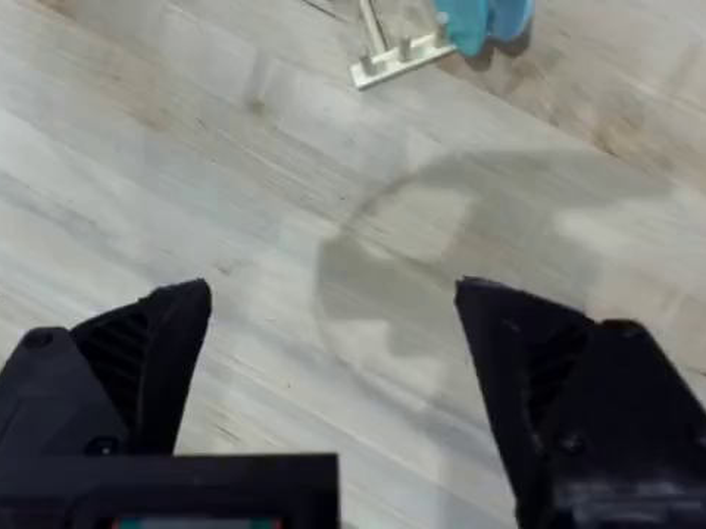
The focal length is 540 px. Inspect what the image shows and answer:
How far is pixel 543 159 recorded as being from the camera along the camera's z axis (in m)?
0.387

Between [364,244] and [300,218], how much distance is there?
0.053m

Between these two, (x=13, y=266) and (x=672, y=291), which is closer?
(x=672, y=291)

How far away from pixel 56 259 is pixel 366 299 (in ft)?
0.865

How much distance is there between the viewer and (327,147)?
15.87 inches

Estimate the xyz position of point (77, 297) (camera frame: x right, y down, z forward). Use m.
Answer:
(-0.234, 0.028, 0.448)

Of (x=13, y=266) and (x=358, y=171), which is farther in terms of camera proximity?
(x=13, y=266)

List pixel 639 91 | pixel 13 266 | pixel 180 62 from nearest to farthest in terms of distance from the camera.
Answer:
1. pixel 639 91
2. pixel 180 62
3. pixel 13 266

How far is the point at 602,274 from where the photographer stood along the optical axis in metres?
0.396

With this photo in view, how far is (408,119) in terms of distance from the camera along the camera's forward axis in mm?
393

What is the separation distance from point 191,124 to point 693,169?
1.190 ft

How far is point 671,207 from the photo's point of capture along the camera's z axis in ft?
1.257

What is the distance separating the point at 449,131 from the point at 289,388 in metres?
0.237

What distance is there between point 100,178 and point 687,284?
0.450m

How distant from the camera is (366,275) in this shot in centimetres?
41.6

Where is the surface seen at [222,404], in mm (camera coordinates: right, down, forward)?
(-109, 118, 448)

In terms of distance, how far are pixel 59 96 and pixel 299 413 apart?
0.322 m

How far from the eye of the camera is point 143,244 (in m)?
0.432

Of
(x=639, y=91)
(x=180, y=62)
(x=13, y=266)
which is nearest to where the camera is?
(x=639, y=91)

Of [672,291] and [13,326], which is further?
[13,326]

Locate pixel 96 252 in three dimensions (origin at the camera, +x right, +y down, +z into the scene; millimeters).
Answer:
(-213, -10, 438)

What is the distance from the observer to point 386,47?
0.380m

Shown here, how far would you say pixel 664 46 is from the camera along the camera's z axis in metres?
0.367
